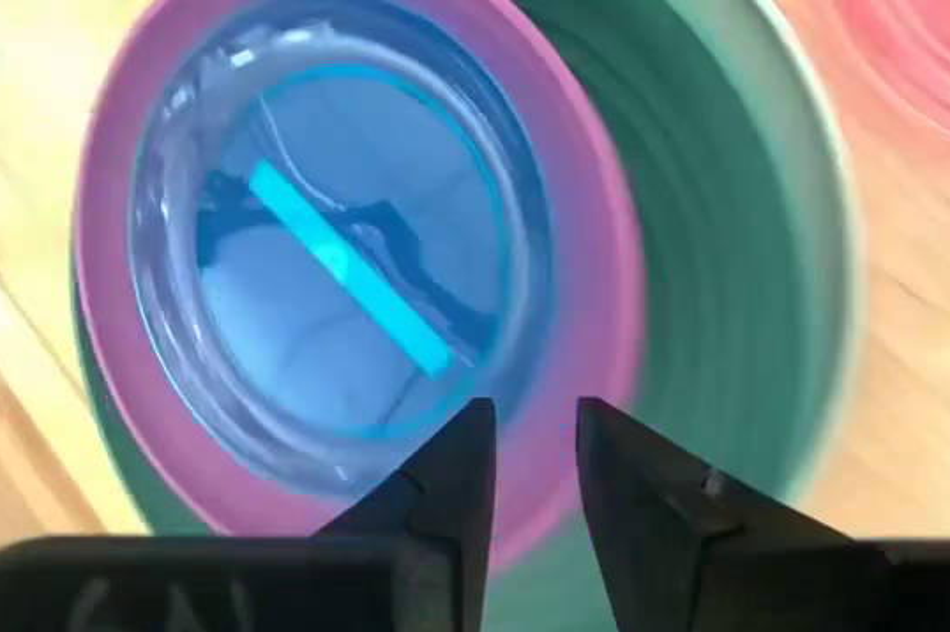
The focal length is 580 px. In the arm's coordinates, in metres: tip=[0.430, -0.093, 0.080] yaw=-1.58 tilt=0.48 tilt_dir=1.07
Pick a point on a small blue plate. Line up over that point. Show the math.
Small blue plate: pixel (334, 265)
Going straight down, the gripper lands at: (596, 363)
Error right in the image ≈ -0.092 m
Error up in the image ≈ 0.025 m
Image right, in the arm's axes = (cos(yaw), sin(yaw)) = (cos(-1.58), sin(-1.58)) = (-0.009, -1.000)
Image up, in the arm's axes = (-sin(yaw), cos(yaw)) = (1.000, -0.009)
Move = error right * image right + error up * image up = -0.092 * (-0.009, -1.000) + 0.025 * (1.000, -0.009) = (0.026, 0.092) m
New position = tip + move = (0.430, -0.093) + (0.026, 0.092) = (0.456, -0.001) m
Length of the move = sqrt(0.026^2 + 0.092^2) = 0.096 m
Lined up to begin with (within 0.02 m)? 0.096 >= 0.02, so no
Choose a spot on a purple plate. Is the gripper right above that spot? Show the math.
Purple plate: pixel (573, 230)
Going straight down, the gripper lands at: (596, 363)
Error right in the image ≈ -0.008 m
Error up in the image ≈ 0.036 m
Image right, in the arm's axes = (cos(yaw), sin(yaw)) = (cos(-1.58), sin(-1.58)) = (-0.009, -1.000)
Image up, in the arm's axes = (-sin(yaw), cos(yaw)) = (1.000, -0.009)
Move = error right * image right + error up * image up = -0.008 * (-0.009, -1.000) + 0.036 * (1.000, -0.009) = (0.036, 0.008) m
New position = tip + move = (0.430, -0.093) + (0.036, 0.008) = (0.466, -0.085) m
Length of the move = sqrt(0.036^2 + 0.008^2) = 0.037 m
Lined up (within 0.02 m)? 0.037 >= 0.02, so no
